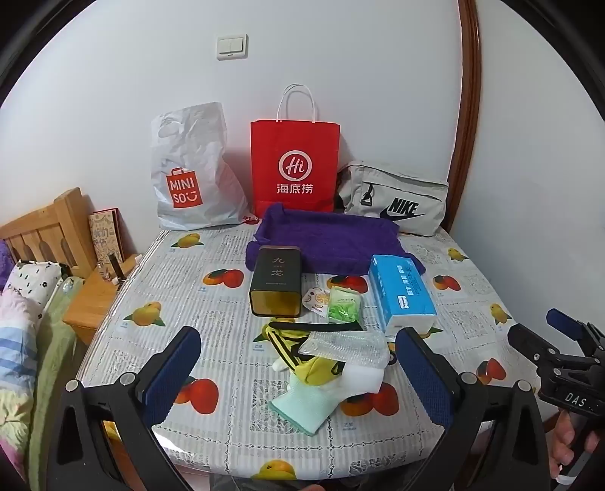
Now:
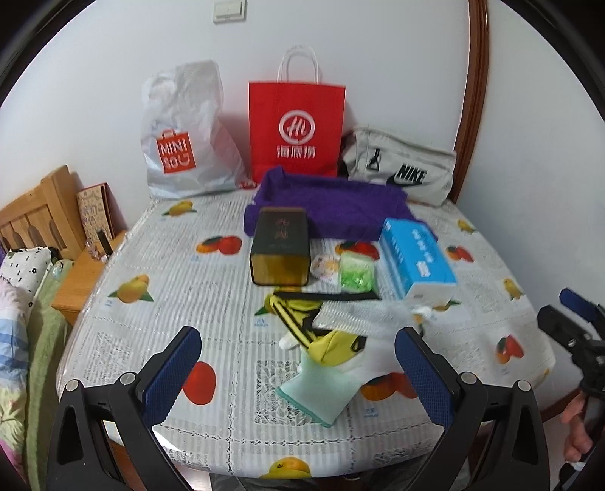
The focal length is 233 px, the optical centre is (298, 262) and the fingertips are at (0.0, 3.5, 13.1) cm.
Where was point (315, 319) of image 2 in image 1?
[300, 346]
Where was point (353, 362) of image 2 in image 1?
[333, 383]
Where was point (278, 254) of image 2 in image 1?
[273, 290]
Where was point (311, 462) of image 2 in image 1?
[295, 465]
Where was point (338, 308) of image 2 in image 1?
[322, 337]
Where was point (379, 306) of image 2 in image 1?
[359, 336]
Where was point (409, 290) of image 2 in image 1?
[389, 321]
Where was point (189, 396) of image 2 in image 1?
[195, 406]
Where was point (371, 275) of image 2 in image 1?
[356, 307]
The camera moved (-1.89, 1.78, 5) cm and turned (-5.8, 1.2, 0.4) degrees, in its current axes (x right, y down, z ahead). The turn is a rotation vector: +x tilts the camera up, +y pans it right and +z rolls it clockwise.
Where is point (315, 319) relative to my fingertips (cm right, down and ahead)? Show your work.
Same point in image 1: (300, 346)
Lens distortion: small
Corrected for the turn = (300, 346) rotated by (5.8, -1.2, -0.4) degrees = (296, 320)
Shift in x = 296 - 315 = -19 px
Pixels from centre = 296 - 298 = -2 px
Depth = (focal length * move right - pixels from centre * move ahead) / shift = (233 * (-1.89) - (-2) * 5) / (-19) = (-440.37 - (-10)) / (-19) = -430.37 / (-19) = 22.7 cm
Right of the camera = (x - centre x) * depth / focal length = (315 - 298) * 22.7 / 233 = 1.7 cm
Down from the camera = (y - centre y) * depth / focal length = (319 - 262) * 22.7 / 233 = 5.6 cm
From the fingertips = (right, down, depth) - fingertips = (1.7, 5.6, 22.7) - (0.0, 3.5, 13.1) = (1.7, 2.1, 9.6) cm
Is that point where the fingertips would close? no
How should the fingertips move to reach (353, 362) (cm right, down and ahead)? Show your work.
Same point in image 1: (333, 383)
Lens distortion: large, but it has little effect on this depth
Corrected for the turn = (333, 383) rotated by (5.8, -1.2, -0.4) degrees = (327, 354)
Shift in x = 327 - 353 = -26 px
Pixels from centre = 327 - 298 = 29 px
Depth = (focal length * move right - pixels from centre * move ahead) / shift = (233 * (-1.89) - 29 * 5) / (-26) = (-440.37 - 145) / (-26) = -585.37 / (-26) = 22.5 cm
Right of the camera: about 5.8 cm
Down from the camera: about 10.5 cm
From the fingertips = (right, down, depth) - fingertips = (5.8, 10.5, 22.5) - (0.0, 3.5, 13.1) = (5.8, 7.0, 9.4) cm
Is that point where the fingertips would close? no
